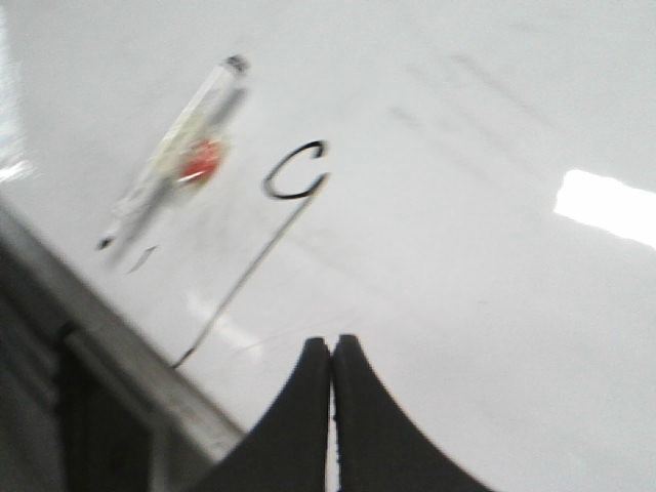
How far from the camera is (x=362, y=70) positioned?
1.004 feet

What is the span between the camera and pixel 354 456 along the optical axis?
69 millimetres

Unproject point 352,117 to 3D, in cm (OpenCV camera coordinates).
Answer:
(1.2, -7.0, 29.6)

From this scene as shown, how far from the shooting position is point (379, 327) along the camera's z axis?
24.1 cm

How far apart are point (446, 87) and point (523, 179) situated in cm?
7.2

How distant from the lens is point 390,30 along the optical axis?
12.15 inches

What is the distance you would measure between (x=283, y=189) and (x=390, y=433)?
0.754ft

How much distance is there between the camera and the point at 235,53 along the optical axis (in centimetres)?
35.4

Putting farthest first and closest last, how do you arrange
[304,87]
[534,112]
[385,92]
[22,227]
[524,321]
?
[22,227]
[304,87]
[385,92]
[534,112]
[524,321]

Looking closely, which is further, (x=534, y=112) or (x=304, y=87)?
(x=304, y=87)

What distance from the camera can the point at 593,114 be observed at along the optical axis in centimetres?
24.1

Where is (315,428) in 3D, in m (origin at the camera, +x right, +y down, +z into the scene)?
(-0.003, 0.029, 0.076)

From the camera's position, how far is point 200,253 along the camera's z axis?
0.298 m

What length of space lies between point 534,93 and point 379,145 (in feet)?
0.271

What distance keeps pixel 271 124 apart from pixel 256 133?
1.1 cm

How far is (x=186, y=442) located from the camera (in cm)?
24.7

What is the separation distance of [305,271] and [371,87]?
0.385ft

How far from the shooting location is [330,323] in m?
0.251

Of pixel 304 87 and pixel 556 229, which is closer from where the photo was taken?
pixel 556 229

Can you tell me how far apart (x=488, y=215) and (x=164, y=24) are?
302mm

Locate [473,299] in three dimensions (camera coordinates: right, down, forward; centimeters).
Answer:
(6.5, 2.9, 23.0)

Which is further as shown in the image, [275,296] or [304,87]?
[304,87]

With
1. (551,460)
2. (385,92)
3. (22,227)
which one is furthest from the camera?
(22,227)
